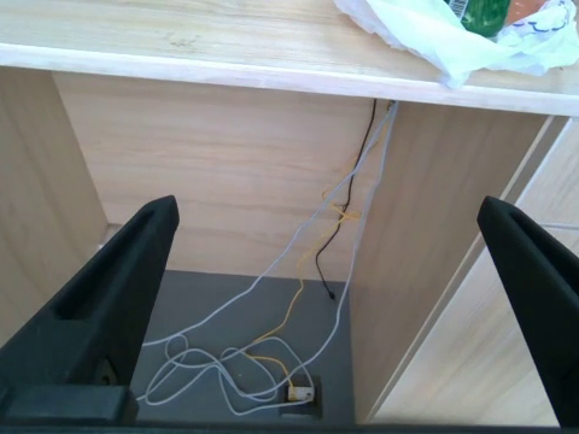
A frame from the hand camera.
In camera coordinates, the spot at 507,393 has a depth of 29 in.
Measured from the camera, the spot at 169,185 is 43 in away.
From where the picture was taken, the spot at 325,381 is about 45 in away.
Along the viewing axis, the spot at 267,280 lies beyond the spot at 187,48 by 41 in.
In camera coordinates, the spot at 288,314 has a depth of 50 in.
